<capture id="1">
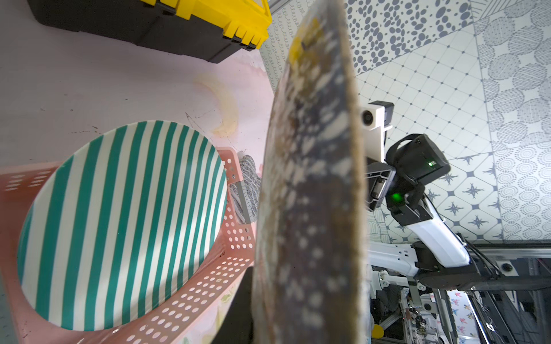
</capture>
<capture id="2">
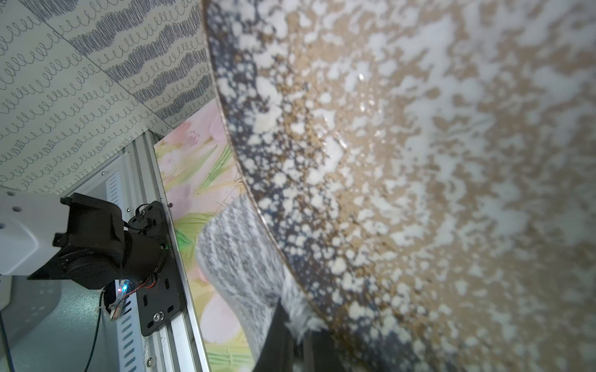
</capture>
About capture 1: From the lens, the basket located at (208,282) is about 32 cm away.
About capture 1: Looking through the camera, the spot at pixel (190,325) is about 24 cm away.
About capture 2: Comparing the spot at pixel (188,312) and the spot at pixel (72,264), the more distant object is the spot at pixel (188,312).
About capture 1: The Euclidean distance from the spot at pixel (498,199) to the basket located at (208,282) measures 88 cm.
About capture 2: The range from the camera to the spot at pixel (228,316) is 29 cm.
